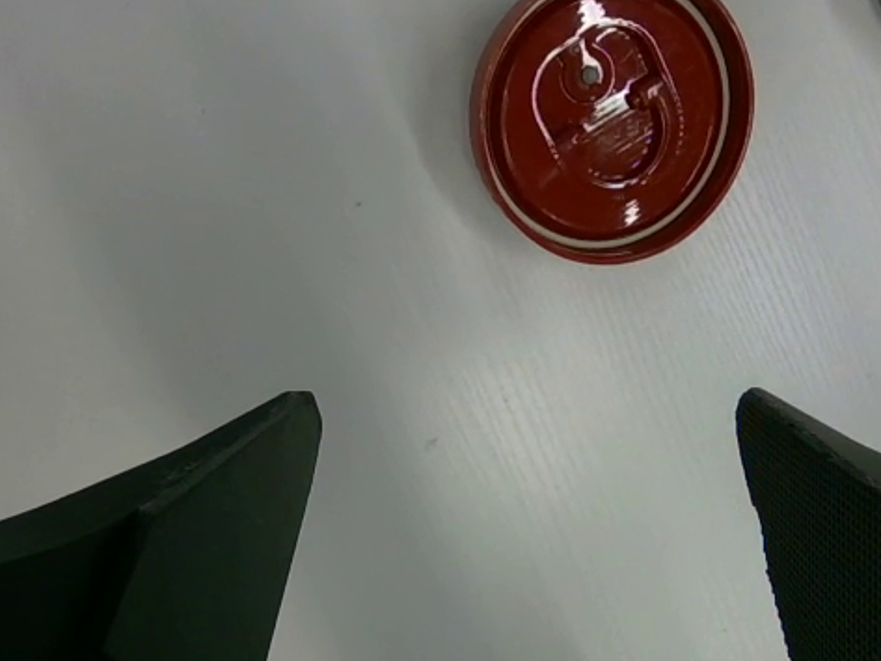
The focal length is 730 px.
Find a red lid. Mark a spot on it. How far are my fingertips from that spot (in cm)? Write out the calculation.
Where the fingertips would meet: at (520, 409), depth ≈ 14.9 cm
Red lid: at (611, 114), depth ≈ 29.4 cm
Ahead = object depth - fingertip depth = 29.4 - 14.9 = 14.5 cm
Right of the fingertips ≈ 3.8 cm
Down from the fingertips ≈ -10.1 cm
Straight-line distance = √(ahead² + right² + down²) = √(14.5² + 3.8² + (-10.1)²) = 18.1 cm
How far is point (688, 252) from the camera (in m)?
0.33
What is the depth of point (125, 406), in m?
0.30
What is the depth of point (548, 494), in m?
0.33
